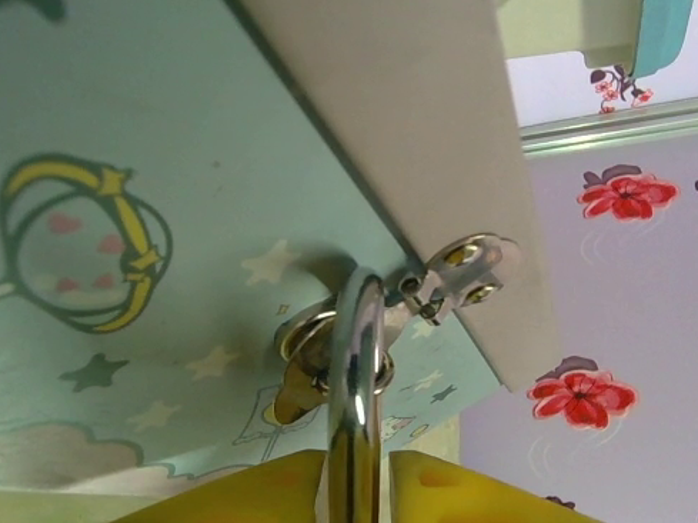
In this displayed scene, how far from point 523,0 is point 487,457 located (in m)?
0.58

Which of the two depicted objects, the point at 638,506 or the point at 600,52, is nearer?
the point at 600,52

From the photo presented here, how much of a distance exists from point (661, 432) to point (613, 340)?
11.5cm

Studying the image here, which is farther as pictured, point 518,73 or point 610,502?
point 518,73

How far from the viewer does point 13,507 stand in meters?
0.14

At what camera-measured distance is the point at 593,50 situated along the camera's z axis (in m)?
0.25

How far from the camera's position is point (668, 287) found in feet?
2.24

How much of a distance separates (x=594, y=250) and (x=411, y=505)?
73.5 cm

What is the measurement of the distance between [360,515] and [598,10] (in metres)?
0.23

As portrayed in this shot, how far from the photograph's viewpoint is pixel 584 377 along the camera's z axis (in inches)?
26.62

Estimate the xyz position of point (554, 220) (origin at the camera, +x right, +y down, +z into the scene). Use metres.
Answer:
(0.282, -0.056, 0.769)

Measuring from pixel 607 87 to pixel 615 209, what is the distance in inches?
6.23

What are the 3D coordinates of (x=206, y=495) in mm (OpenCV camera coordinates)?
(-19, 31, 73)

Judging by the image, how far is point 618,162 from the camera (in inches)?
30.21

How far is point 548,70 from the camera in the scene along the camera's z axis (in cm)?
70.7

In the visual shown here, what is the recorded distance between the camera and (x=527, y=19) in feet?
0.77

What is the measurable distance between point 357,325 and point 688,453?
26.89 inches

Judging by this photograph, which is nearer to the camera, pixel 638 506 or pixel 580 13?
pixel 580 13

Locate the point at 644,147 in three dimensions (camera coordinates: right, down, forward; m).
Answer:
(0.403, -0.155, 0.762)

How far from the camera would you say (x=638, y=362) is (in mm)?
662

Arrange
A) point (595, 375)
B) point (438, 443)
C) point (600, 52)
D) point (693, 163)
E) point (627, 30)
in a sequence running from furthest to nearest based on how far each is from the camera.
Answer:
point (693, 163), point (595, 375), point (438, 443), point (600, 52), point (627, 30)

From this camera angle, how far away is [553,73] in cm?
71.1

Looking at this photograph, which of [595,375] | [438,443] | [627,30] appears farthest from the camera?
[595,375]
